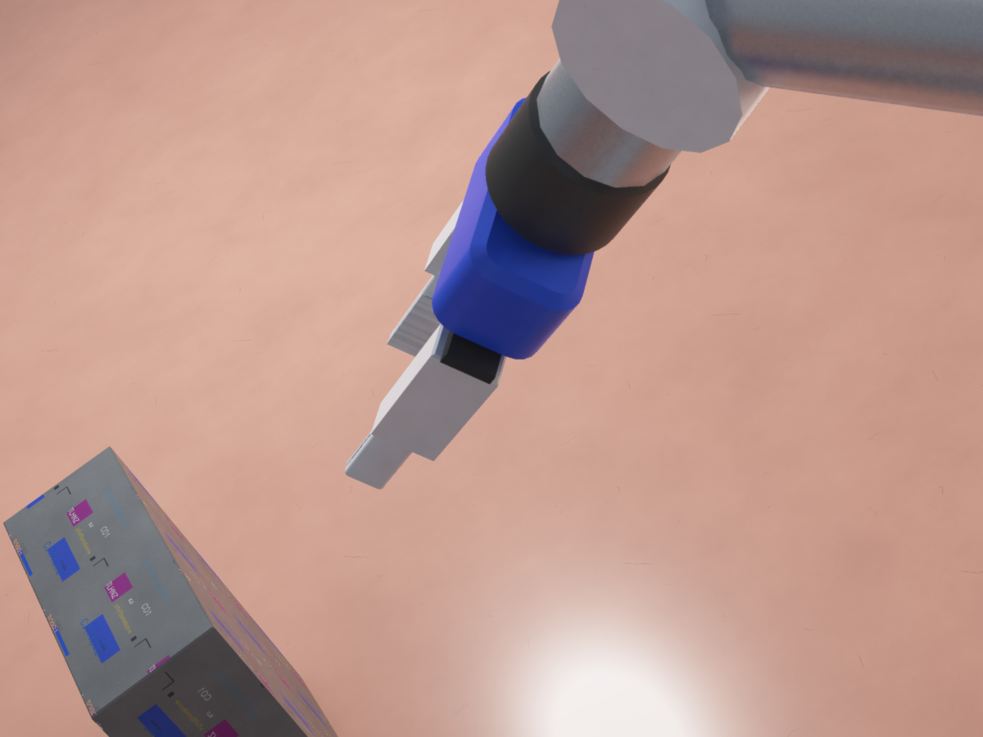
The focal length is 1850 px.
depth at point (561,174) = 60.3 cm
distance from camera to point (102,689) = 78.4 cm
point (251,643) depth = 88.8 cm
